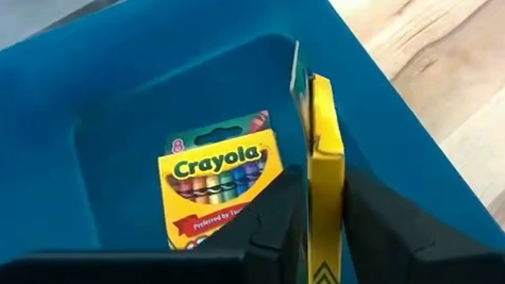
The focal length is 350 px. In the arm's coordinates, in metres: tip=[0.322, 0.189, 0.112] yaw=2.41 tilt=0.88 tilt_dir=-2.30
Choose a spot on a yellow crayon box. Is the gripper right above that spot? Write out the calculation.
Yellow crayon box: pixel (325, 180)
Where the gripper would land: (321, 178)
Error right in the picture ≈ 0.000 m
Error up in the picture ≈ -0.007 m
Picture right, in the arm's axes = (cos(yaw), sin(yaw)) = (cos(2.41), sin(2.41)) = (-0.744, 0.668)
Picture up, in the arm's axes = (-sin(yaw), cos(yaw)) = (-0.668, -0.744)
Move = error right × picture right + error up × picture up = 0.000 × (-0.744, 0.668) + (-0.007) × (-0.668, -0.744) = (0.005, 0.005) m
New position = tip + move = (0.322, 0.189) + (0.005, 0.005) = (0.327, 0.194) m
Distance to move = √(0.005² + 0.005²) = 0.007 m
Lined up (within 0.02 m)? 0.007 < 0.02, so yes
